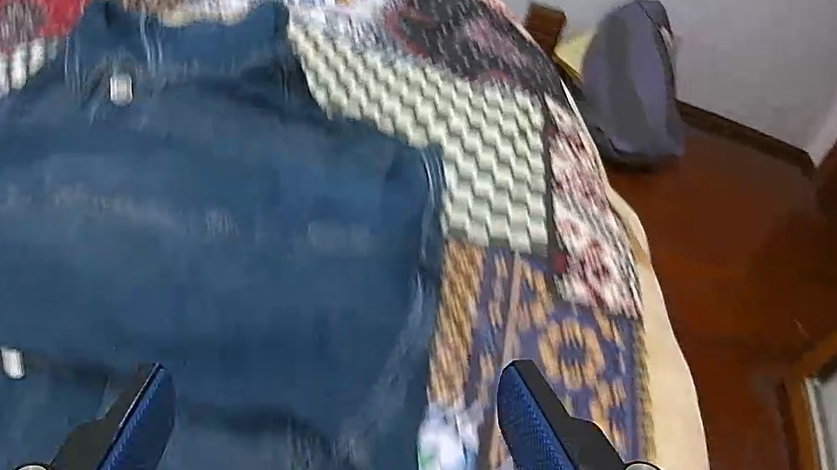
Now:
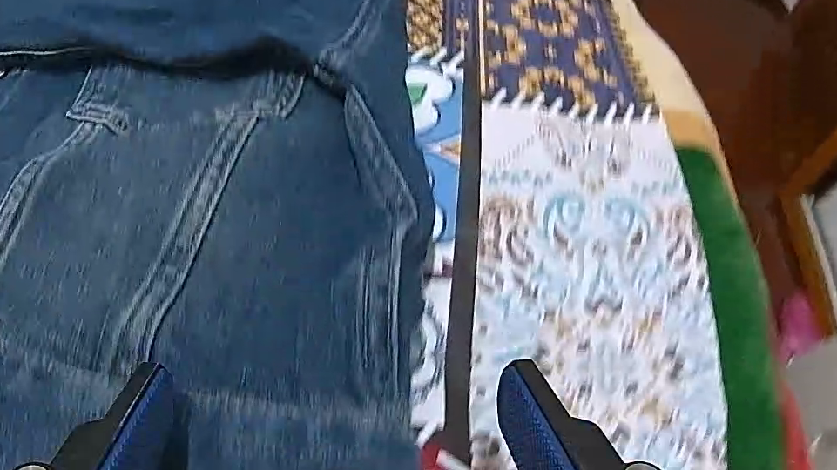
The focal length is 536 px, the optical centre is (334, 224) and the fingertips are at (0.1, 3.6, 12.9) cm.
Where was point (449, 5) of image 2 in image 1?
[477, 340]
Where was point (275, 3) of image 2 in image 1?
[301, 363]
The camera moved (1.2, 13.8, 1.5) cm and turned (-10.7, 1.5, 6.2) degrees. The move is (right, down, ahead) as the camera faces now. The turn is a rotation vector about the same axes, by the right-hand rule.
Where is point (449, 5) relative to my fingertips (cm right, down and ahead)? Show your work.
Match in image 1: (477, 340)
Lens distortion: too large to triangulate
Estimated depth ≈ 30.5 cm
Right of the camera ≈ 7.1 cm
Down from the camera ≈ -13.5 cm
Offset = (right, down, depth) − fingertips = (7.1, -13.5, 30.5) − (0.1, 3.6, 12.9) = (7.0, -17.1, 17.6) cm
Between the fingers? no
